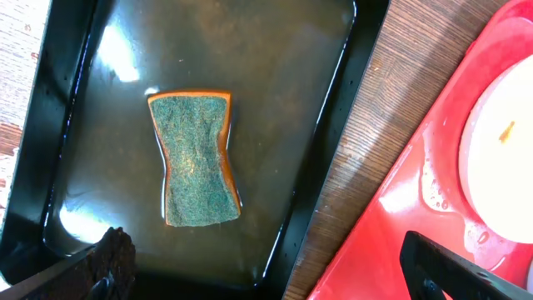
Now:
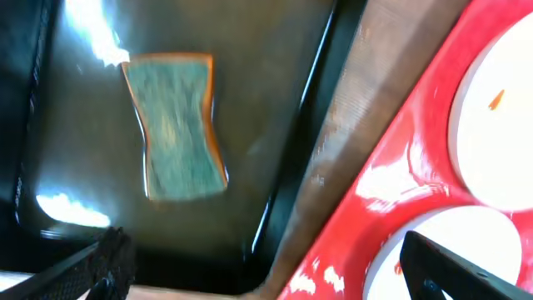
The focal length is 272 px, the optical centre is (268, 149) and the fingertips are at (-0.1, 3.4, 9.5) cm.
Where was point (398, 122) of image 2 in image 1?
[408, 151]
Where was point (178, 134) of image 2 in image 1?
[196, 164]
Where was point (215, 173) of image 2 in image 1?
[229, 202]
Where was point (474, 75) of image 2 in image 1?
[482, 108]
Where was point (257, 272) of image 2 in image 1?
[269, 298]
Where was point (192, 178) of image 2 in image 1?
[208, 206]
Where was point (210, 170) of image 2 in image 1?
[225, 199]
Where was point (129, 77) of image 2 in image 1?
[154, 112]
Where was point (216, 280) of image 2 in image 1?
out of view
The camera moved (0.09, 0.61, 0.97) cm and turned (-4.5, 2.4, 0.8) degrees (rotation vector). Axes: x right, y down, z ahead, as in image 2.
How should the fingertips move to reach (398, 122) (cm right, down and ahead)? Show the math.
In image 1: (408, 151)
Lens distortion: small
Corrected for the turn = (408, 151) rotated by (4.5, -2.4, -0.8) degrees = (394, 128)
Disparity in y = 128 − 122 = 6 px, too small to triangulate
Depth by eye ≈ 23.4 cm
Right of the camera = (x − centre x) × depth ÷ focal length = (398 − 268) × 23.4 ÷ 272 = 11.2 cm
Down from the camera = (y − centre y) × depth ÷ focal length = (122 − 149) × 23.4 ÷ 272 = -2.3 cm
Offset = (right, down, depth) − fingertips = (11.2, -2.3, 23.4) − (-0.1, 3.4, 9.5) = (11.3, -5.7, 13.9) cm
Between the fingers? no
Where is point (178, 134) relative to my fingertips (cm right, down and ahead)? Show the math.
In image 1: (196, 164)
Lens distortion: small
Corrected for the turn = (196, 164) rotated by (4.5, -2.4, -0.8) degrees = (184, 144)
Disparity in y = 144 − 134 = 10 px
Pixels from centre = 144 − 149 = -5 px
Depth = (focal length × move down − pixels from centre × move ahead) ÷ disparity = (272 × 0.61 − (-5) × 0.97) ÷ 10 = (165.92 − (-4.85)) ÷ 10 = 170.77 ÷ 10 = 17.1 cm
Right of the camera = (x − centre x) × depth ÷ focal length = (178 − 268) × 17.1 ÷ 272 = -5.7 cm
Down from the camera = (y − centre y) × depth ÷ focal length = (134 − 149) × 17.1 ÷ 272 = -0.9 cm
Offset = (right, down, depth) − fingertips = (-5.7, -0.9, 17.1) − (-0.1, 3.4, 9.5) = (-5.6, -4.3, 7.6) cm
Between the fingers? no
